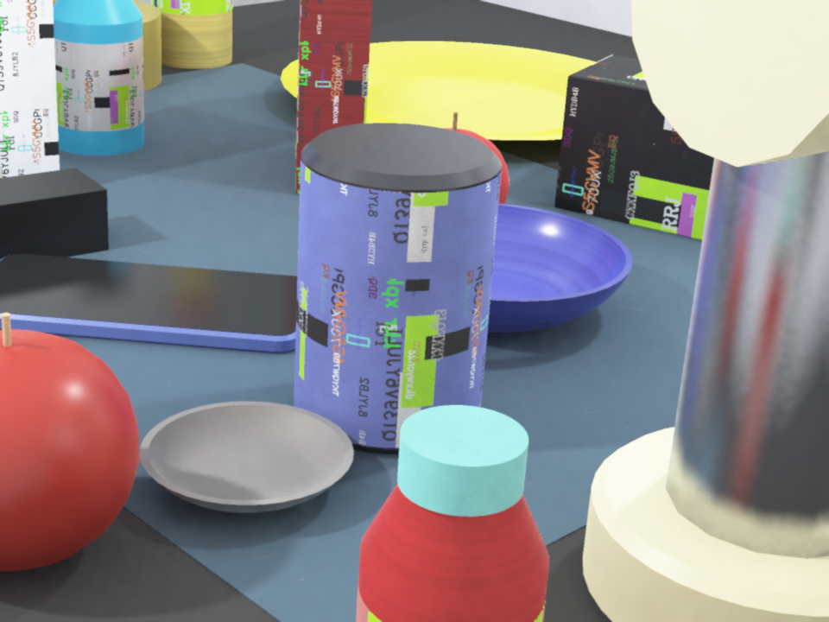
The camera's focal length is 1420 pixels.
### Please report the distance between the lens and the bottle at pixel (x=455, y=526). Report lengths in cm.
approx. 32.4 cm

### Camera-to-phone at pixel (x=149, y=302) range? Report lengths in cm.
approx. 63.1 cm

### Give the depth of the bowl at pixel (x=246, y=455) relative to the camera. Report lengths in cm.
approx. 51.9 cm

### please estimate depth for the spot at (x=518, y=95)
Report lengths in cm.
approx. 102.6 cm

